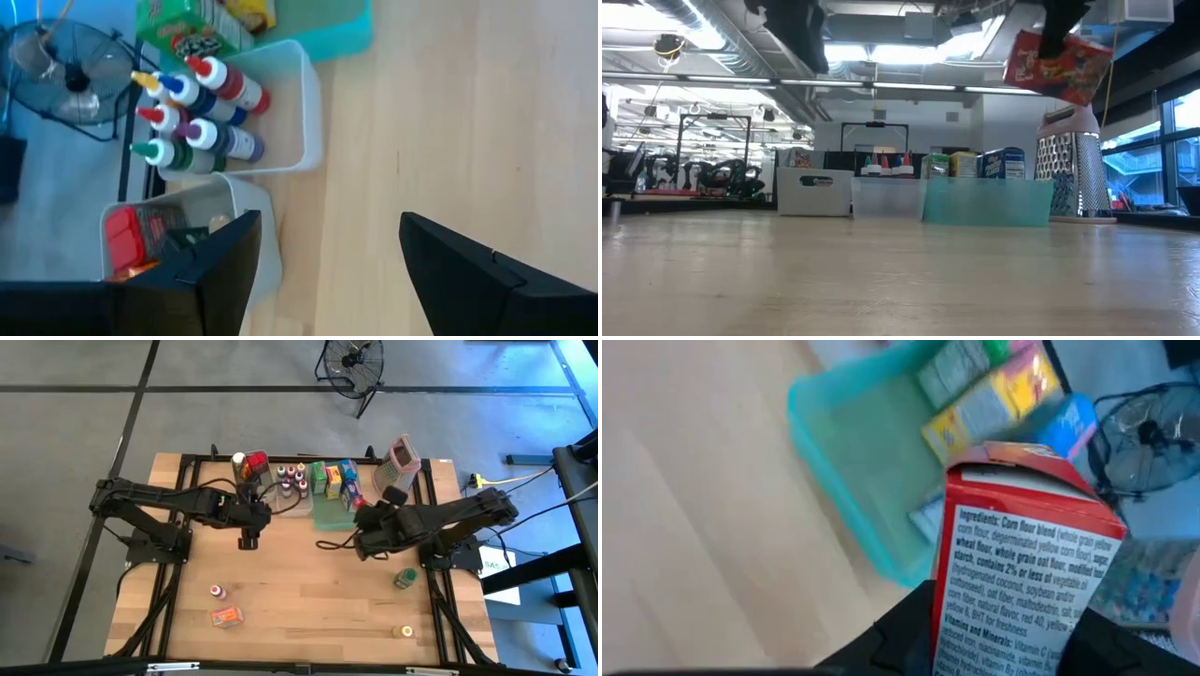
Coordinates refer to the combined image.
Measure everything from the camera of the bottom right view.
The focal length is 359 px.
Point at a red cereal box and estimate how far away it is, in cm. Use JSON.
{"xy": [1026, 578], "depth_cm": 7.2}
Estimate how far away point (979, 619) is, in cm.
7.7
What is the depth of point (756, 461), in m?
0.299
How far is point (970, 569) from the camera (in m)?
0.076
